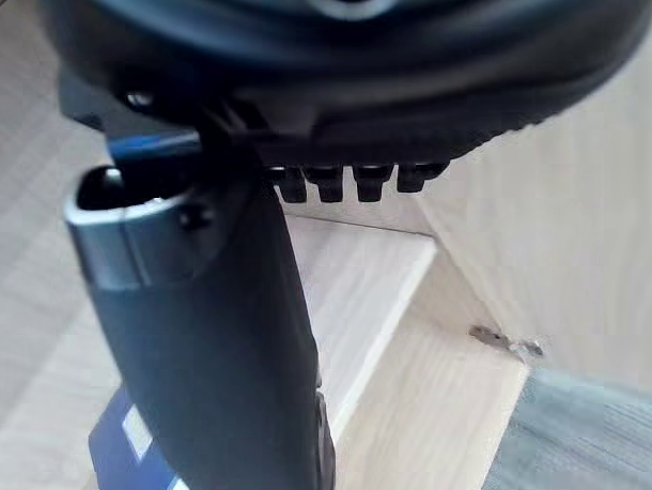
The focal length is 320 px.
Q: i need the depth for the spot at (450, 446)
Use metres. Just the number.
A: 0.547
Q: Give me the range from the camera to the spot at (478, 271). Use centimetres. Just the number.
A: 30.6
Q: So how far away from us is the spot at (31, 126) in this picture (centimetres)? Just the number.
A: 38.1
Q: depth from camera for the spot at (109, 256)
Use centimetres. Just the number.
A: 4.7
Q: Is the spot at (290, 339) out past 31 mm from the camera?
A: yes
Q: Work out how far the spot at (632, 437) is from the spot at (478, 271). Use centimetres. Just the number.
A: 44.4
